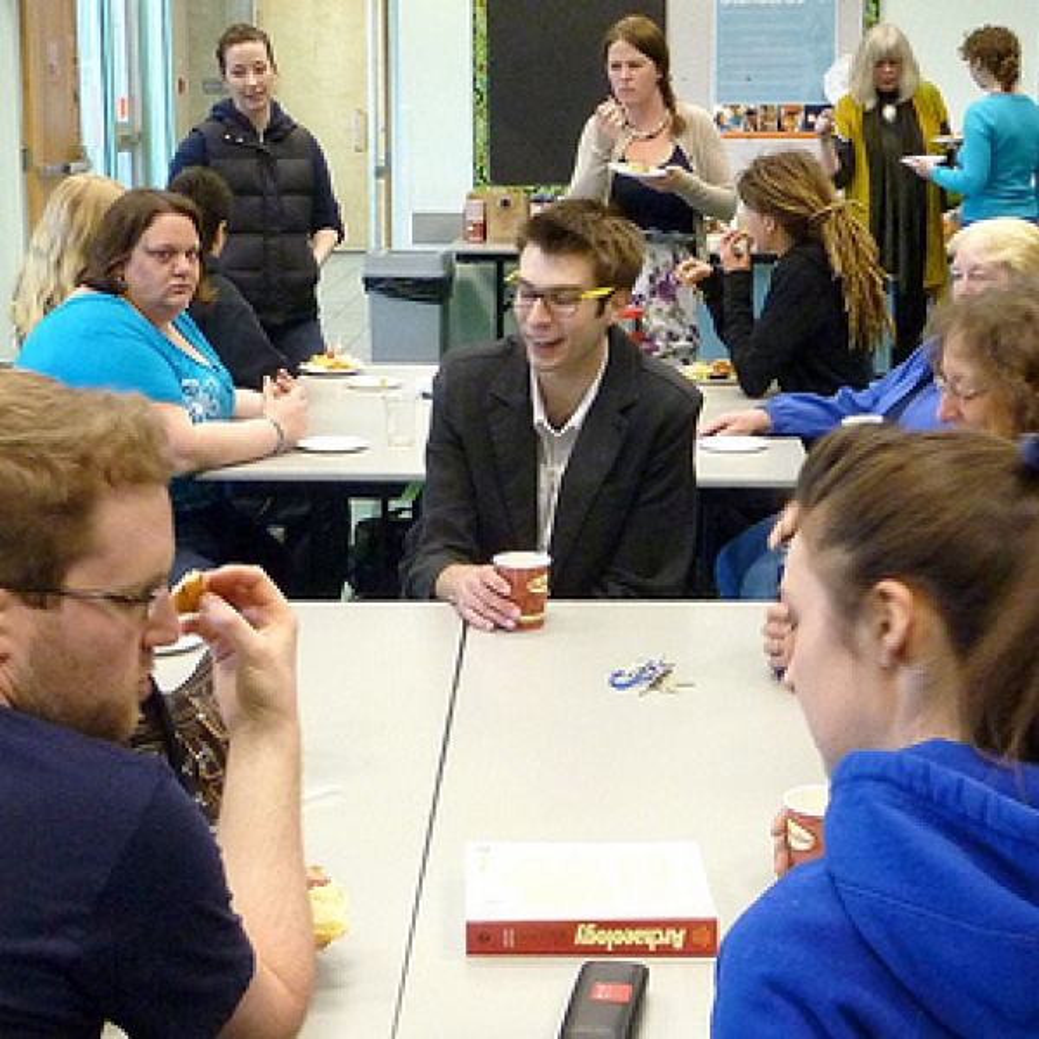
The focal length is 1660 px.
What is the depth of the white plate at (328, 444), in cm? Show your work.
Endpoints: (297, 444), (368, 444)
Physical size ~ 16.9 cm
Apparent size = 368 - 297 = 71 px
Depth = focal length * physical size / apparent size = 1660 * 16.9 / 71 = 395.1 cm
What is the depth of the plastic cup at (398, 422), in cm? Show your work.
Endpoints: (399, 389), (401, 447)
Physical size ~ 14.4 cm
Apparent size = sqrt((401 - 399)**2 + (447 - 389)**2) = 58 px
Depth = focal length * physical size / apparent size = 1660 * 14.4 / 58 = 412.1 cm
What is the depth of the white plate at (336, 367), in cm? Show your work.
Endpoints: (301, 365), (362, 367)
Physical size ~ 18.4 cm
Apparent size = sqrt((362 - 301)**2 + (367 - 365)**2) = 61 px
Depth = focal length * physical size / apparent size = 1660 * 18.4 / 61 = 500.7 cm
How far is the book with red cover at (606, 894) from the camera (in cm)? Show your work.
Endpoints: (465, 900), (713, 900)
Physical size ~ 25.2 cm
Apparent size = 713 - 465 = 248 px
Depth = focal length * physical size / apparent size = 1660 * 25.2 / 248 = 168.7 cm
